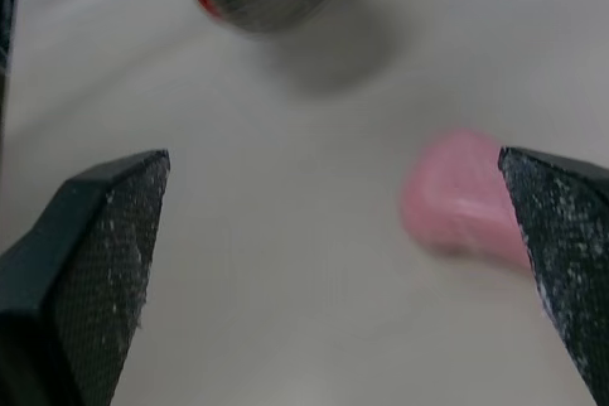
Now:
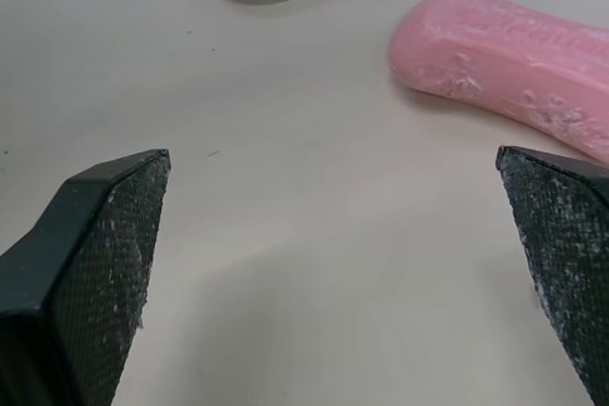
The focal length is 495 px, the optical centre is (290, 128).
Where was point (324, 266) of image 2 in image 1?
out of view
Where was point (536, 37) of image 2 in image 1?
hidden
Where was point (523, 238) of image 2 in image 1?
on the gripper
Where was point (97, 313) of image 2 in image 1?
on the gripper
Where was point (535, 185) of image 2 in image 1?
on the gripper
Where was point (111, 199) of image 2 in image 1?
on the gripper
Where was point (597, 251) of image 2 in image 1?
on the gripper
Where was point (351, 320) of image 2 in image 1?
out of view
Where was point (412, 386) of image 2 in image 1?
out of view
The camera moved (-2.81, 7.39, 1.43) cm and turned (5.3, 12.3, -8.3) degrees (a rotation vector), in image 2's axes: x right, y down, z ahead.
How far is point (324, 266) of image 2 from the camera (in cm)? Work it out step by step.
Same point in image 1: out of view, so can't triangulate
Depth: about 13.0 cm
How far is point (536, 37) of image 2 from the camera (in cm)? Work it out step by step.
Same point in image 1: hidden, so can't triangulate
Depth: about 15.0 cm
